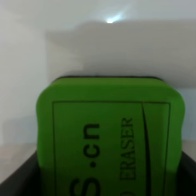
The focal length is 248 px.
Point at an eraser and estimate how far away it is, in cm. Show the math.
Location: (110, 130)
Edges: (37, 136), (180, 136)
Apparent size = 180 - 37 = 143 px
Physical size ~ 5.4 cm
Depth = focal length * physical size / apparent size = 248 * 5.4 / 143 = 9.4 cm
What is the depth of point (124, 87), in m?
0.092
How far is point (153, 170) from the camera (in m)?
0.097
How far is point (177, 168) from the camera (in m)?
0.099
